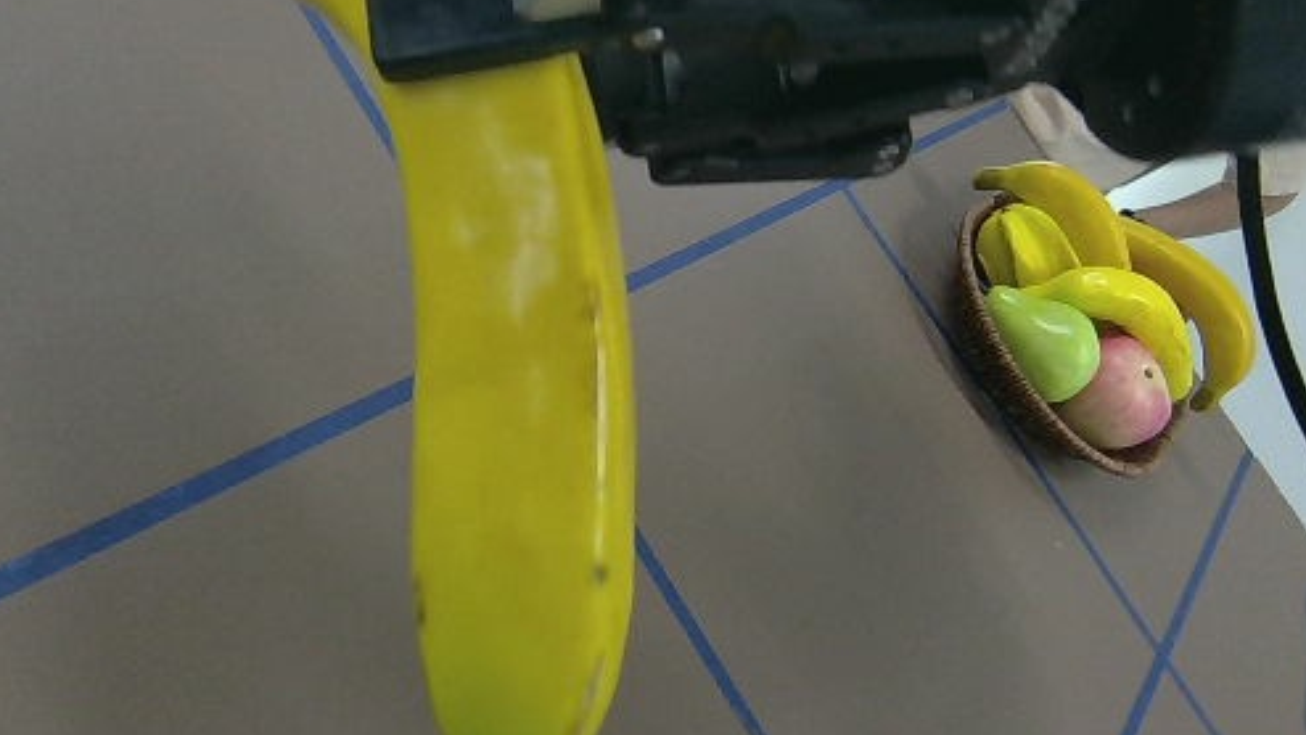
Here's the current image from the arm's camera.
> The green pear — how wide is it in reality?
A: 3.1 cm B: 5.9 cm
B
> the depth at the green pear?
A: 86.8 cm B: 27.6 cm C: 153.9 cm D: 49.0 cm
A
